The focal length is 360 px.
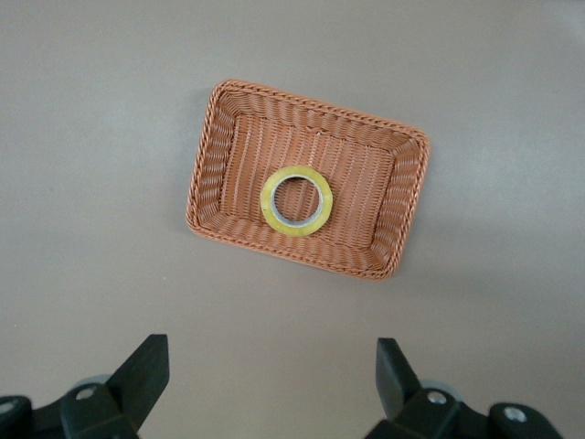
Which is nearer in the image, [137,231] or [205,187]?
[205,187]

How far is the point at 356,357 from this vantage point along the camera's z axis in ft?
2.13

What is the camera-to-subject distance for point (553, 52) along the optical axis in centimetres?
57.9

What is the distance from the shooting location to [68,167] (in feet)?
2.02

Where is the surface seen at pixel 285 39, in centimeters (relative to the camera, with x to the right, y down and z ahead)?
(-1.6, -30.4, 58.4)

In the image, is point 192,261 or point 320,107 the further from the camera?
point 192,261

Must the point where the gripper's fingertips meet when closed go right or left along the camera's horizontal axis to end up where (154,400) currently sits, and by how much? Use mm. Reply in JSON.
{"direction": "left", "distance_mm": 45}

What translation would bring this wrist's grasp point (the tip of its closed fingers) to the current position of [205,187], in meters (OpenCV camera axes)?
(-0.136, -0.121, 0.410)

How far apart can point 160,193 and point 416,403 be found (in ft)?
1.94

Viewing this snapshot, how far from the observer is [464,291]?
0.63m

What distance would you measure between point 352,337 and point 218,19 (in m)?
0.59

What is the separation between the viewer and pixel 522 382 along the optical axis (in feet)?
2.13

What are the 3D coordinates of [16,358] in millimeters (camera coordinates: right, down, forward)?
(-524, 255, 662)

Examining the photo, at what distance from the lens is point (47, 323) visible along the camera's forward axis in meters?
0.65

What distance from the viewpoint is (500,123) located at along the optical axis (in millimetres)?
594

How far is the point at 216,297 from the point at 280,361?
16.8 centimetres

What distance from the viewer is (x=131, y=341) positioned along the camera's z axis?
65.4cm

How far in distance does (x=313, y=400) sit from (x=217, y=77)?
1.984 feet

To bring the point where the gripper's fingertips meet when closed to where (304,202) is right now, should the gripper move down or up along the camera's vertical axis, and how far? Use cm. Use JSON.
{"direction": "up", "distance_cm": 9.8}

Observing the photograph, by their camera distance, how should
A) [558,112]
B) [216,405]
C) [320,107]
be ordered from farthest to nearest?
[216,405]
[558,112]
[320,107]

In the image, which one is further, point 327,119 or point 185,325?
point 185,325

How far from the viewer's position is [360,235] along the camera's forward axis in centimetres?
61.8

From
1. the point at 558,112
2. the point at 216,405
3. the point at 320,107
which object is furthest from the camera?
the point at 216,405

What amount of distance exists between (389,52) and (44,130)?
605 millimetres

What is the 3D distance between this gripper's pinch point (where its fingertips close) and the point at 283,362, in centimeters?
52.7

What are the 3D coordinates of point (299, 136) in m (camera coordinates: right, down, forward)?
(0.007, -0.146, 0.599)

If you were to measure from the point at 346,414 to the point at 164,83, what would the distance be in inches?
26.78
